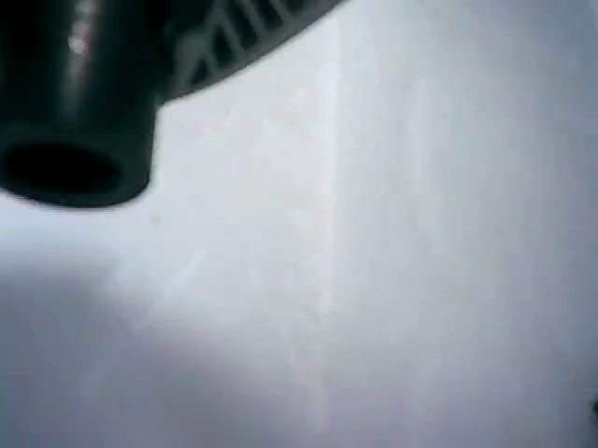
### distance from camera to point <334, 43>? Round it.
8 cm

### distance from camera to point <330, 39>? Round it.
8 cm

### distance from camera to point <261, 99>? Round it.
7 cm

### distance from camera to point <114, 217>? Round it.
5 cm

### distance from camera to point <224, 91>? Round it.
6 cm

